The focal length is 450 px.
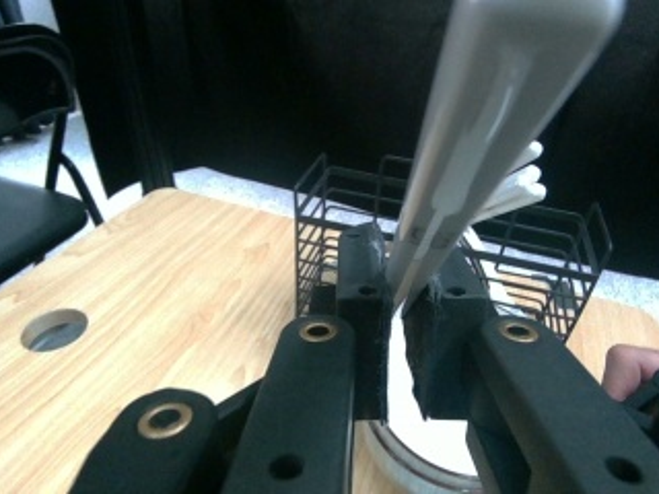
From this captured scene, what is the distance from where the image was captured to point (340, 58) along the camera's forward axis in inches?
48.60

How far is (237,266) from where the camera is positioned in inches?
18.54

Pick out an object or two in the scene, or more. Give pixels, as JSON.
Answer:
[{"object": "black wire basket", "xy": [344, 194]}]

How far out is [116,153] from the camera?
1428mm

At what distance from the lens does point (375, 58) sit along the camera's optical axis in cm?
119.8

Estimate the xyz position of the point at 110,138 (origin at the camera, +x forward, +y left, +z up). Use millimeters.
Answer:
(1390, 666, 329)

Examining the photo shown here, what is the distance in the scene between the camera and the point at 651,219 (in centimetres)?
115.0

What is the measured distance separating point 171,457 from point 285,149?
1.459 metres

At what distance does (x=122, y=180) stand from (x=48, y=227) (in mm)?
693

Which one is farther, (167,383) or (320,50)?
(320,50)

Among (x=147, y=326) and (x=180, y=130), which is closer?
(x=147, y=326)

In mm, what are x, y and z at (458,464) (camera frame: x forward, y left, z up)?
(220, -65, -109)

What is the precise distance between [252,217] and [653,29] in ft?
3.220

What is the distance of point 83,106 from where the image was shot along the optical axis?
1.289m

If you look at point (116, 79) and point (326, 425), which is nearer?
point (326, 425)

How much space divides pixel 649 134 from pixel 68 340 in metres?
1.240

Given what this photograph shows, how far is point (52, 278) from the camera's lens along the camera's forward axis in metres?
0.444

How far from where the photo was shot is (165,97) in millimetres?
1416
